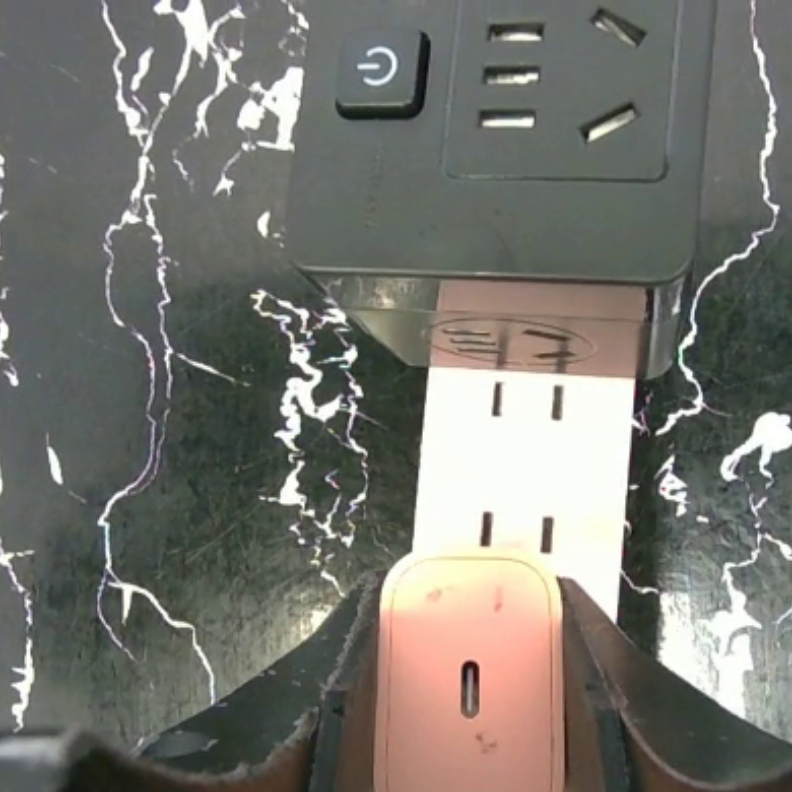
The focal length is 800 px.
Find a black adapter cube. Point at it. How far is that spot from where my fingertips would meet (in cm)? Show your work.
Where the fingertips would meet: at (469, 599), depth: about 14.9 cm
Black adapter cube: at (486, 141), depth: about 11.0 cm
Forward = object depth - fingertip depth = 11.0 - 14.9 = -3.9 cm
Right of the fingertips: about 0.3 cm
Down from the fingertips: about -6.9 cm
Distance = sqrt(forward^2 + right^2 + down^2) = sqrt((-3.9)^2 + 0.3^2 + (-6.9)^2) = 7.9 cm
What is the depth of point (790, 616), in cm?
18.5
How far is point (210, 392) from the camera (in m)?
0.21
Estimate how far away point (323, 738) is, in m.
0.08
